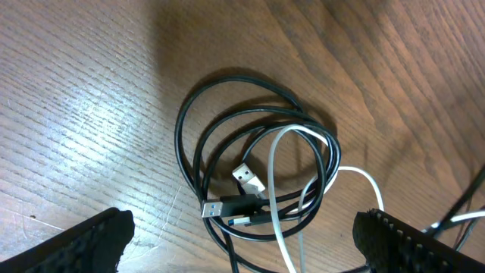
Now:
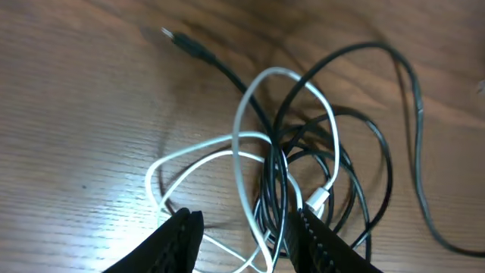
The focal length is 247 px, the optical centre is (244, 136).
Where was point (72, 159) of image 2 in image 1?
[346, 218]
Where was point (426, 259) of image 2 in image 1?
out of view
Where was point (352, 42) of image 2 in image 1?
out of view
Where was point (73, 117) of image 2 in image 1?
[363, 196]
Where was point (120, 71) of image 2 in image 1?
[400, 177]
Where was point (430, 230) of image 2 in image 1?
out of view
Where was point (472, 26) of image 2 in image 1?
out of view
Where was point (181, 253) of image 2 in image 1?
on the gripper
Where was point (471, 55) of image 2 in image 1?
out of view
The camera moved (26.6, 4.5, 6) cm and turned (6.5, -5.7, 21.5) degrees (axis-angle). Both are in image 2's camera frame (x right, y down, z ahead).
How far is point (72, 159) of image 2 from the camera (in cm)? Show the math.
Match in image 1: (346, 218)
Lens distortion: small
With the camera's turn undone = (346, 218) rotated by (-6.5, 5.7, -21.5) degrees = (411, 202)
Shift in x = 411 - 72 = 339 px
Pixels from centre = 411 - 244 = 167 px
Depth = (focal length * move right - pixels from centre * move ahead) / shift = (247 * 26.6 - 167 * 6) / 339 = (6570.2 - 1002) / 339 = 5568.2 / 339 = 16.4 cm
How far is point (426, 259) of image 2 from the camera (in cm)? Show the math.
Match in image 1: out of view, so can't triangulate
Depth by eye: about 26.0 cm
